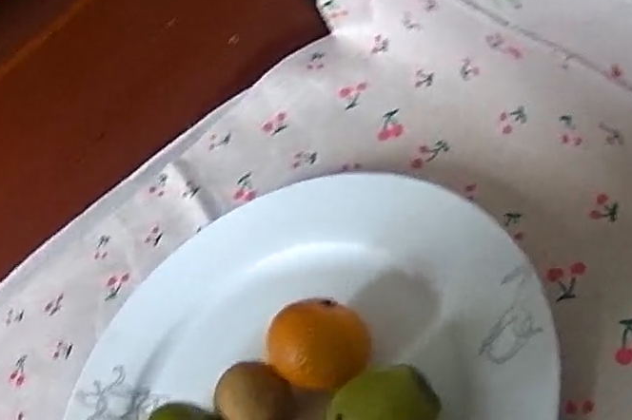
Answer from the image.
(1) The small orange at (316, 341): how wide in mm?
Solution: 35
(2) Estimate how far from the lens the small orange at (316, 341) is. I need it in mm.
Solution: 231
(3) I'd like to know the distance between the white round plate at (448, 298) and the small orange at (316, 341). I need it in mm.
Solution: 49
